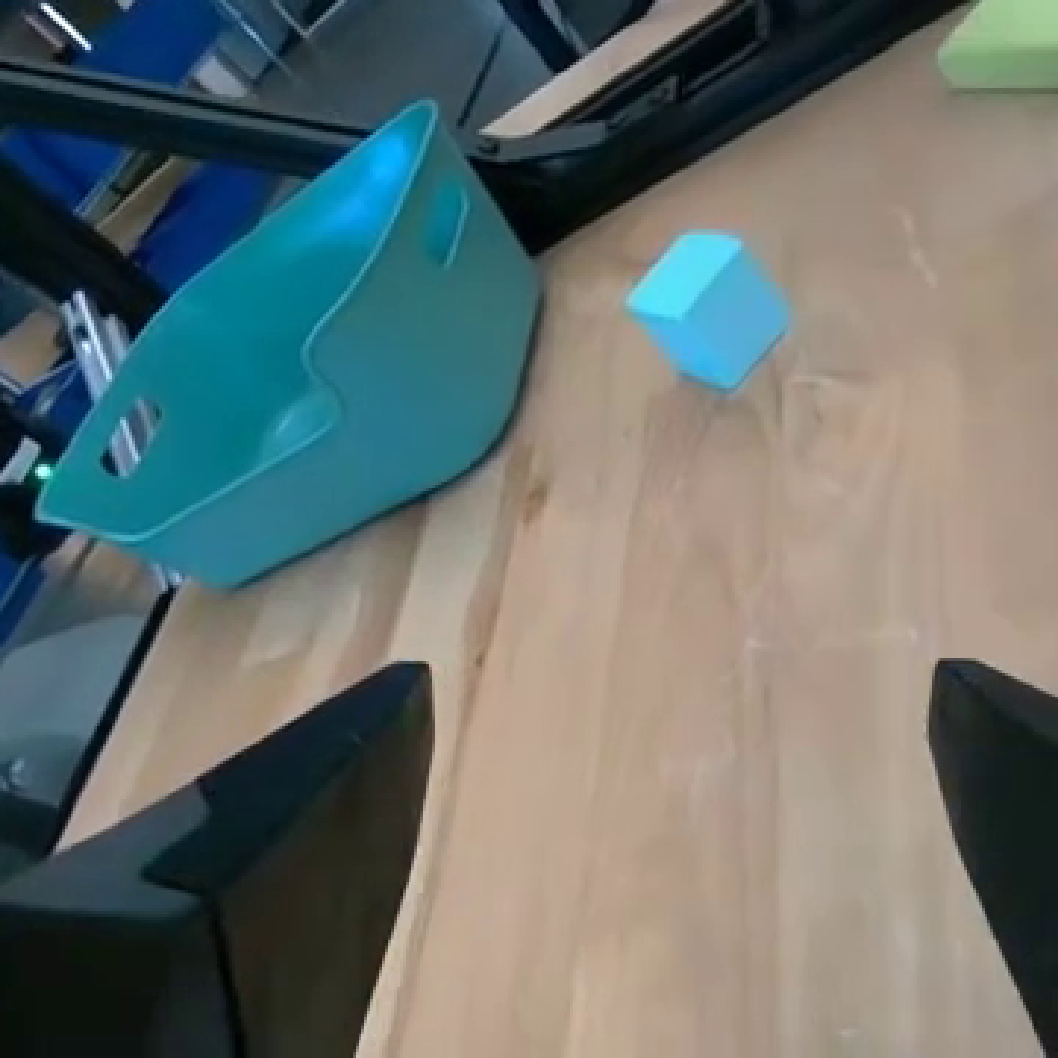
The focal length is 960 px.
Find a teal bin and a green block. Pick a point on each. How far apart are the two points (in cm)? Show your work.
Teal bin: at (324, 368), depth ~ 28.9 cm
Green block: at (1030, 45), depth ~ 25.4 cm
Offset in the image plane ~ 21.5 cm
Depth offset = 28.9 - 25.4 = 3.5 cm
Distance = sqrt(offset in the image plane**2 + depth offset**2) = sqrt(21.5**2 + 3.5**2) = 21.8 cm
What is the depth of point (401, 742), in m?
0.093
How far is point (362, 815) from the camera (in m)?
0.082
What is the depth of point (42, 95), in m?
0.385
